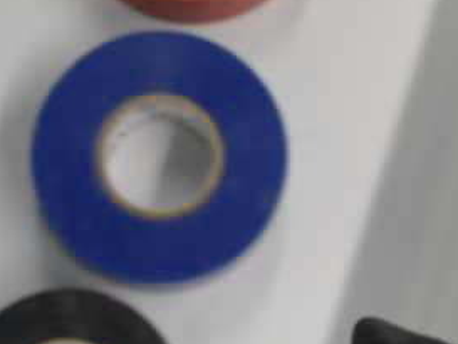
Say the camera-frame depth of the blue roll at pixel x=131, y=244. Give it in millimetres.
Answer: 310
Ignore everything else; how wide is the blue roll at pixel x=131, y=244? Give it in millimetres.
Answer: 74
